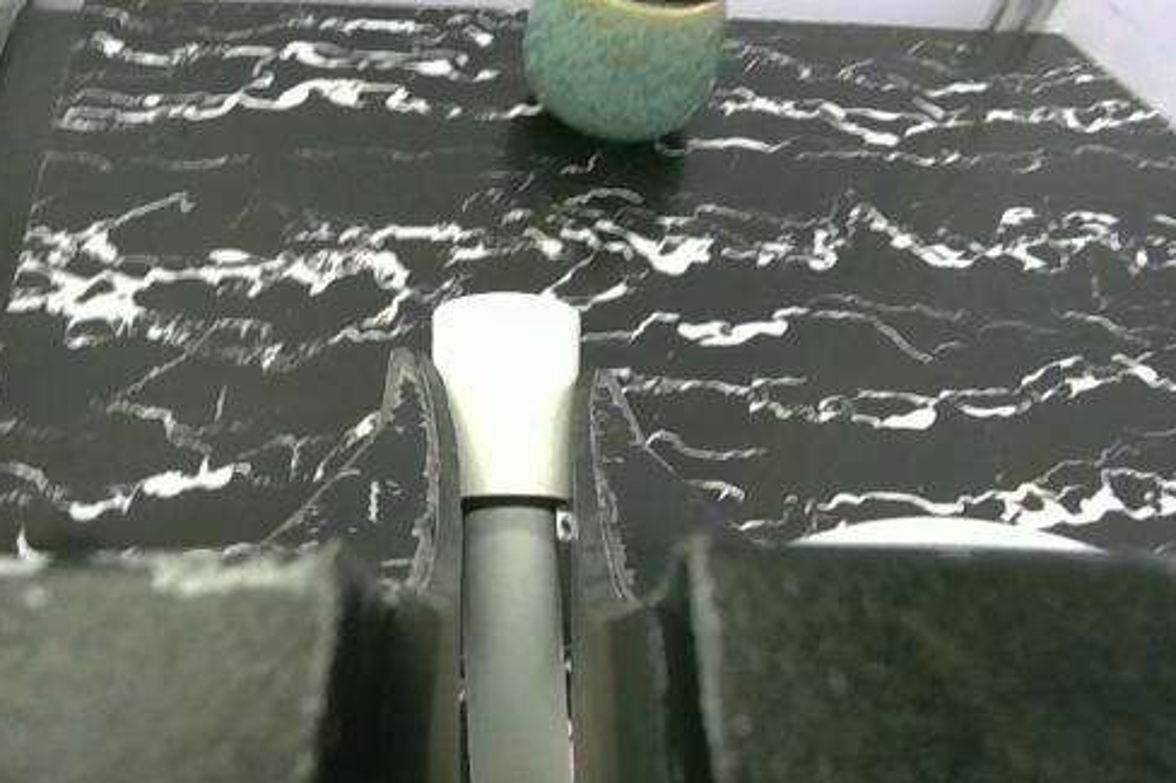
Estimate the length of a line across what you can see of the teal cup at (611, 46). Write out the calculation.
Real size ~ 10.4 cm
Endpoints: (533, 5), (708, 97)
Apparent size = sqrt((708 - 533)**2 + (97 - 5)**2) = 198 px
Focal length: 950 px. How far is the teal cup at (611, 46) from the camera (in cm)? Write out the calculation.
Distance from the camera = focal length * real size / apparent size = 950 * 10.4 / 198 = 49.9 cm
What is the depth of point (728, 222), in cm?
48.4
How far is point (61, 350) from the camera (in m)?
0.358
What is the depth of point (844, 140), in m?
0.562
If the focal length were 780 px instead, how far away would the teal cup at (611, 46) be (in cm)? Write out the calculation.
Distance from the camera = focal length * real size / apparent size = 780 * 10.4 / 198 = 41.0 cm
